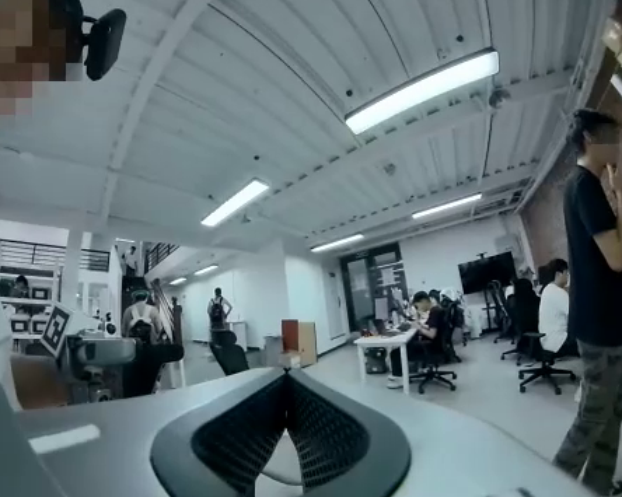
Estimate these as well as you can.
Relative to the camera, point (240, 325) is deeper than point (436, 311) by 228 cm.
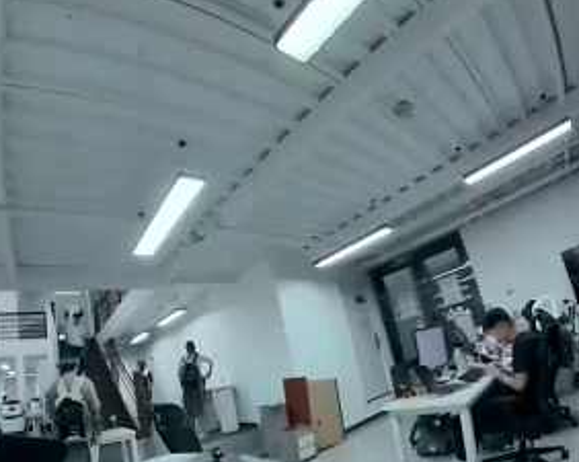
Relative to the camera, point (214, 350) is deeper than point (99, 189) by 266 cm.
